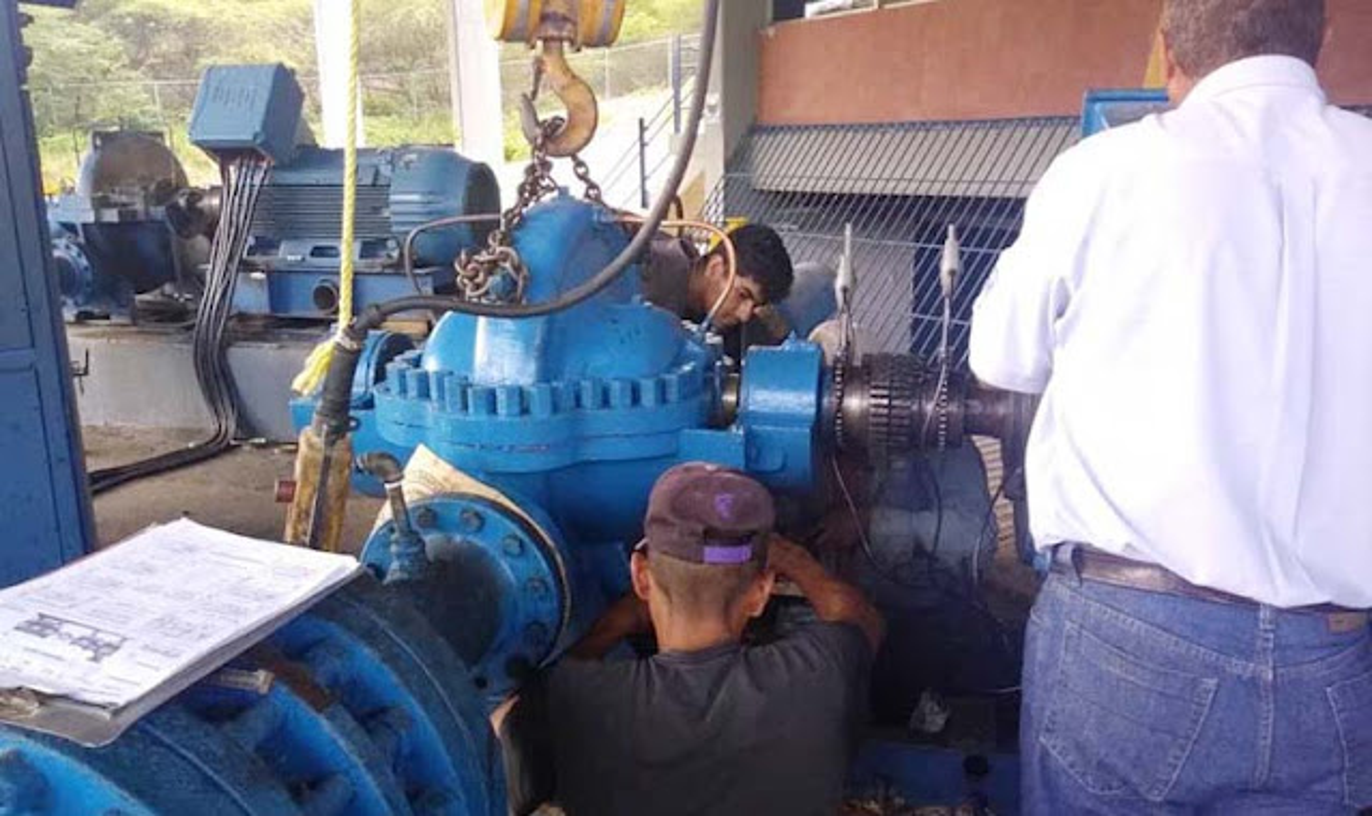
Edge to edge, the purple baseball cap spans 0.17 meters.
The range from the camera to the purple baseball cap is 2.83 meters.
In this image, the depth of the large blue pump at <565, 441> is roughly 3.01 meters.
